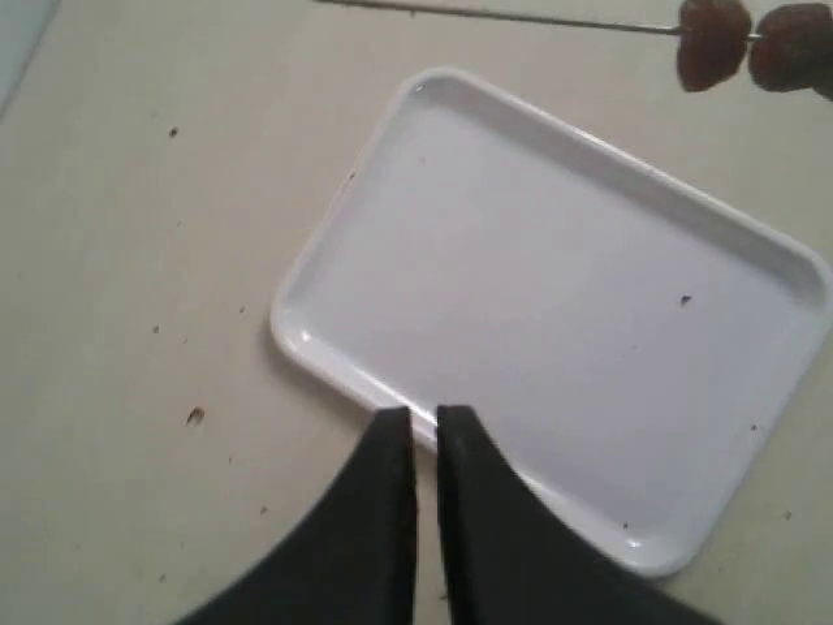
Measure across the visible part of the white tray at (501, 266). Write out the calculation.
Physical size ~ 26.5 cm
Opposite edges: (345, 182), (766, 437)
Size in pixels = sqrt((766 - 345)**2 + (437 - 182)**2) = 492 px
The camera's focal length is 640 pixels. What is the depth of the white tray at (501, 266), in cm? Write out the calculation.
Distance from the camera = focal length * physical size / size in pixels = 640 * 26.5 / 492 = 34.5 cm
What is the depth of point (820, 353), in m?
0.339
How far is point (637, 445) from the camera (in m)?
0.343
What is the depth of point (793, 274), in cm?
34.2
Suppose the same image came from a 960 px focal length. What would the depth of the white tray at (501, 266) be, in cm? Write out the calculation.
Distance from the camera = focal length * physical size / size in pixels = 960 * 26.5 / 492 = 51.7 cm
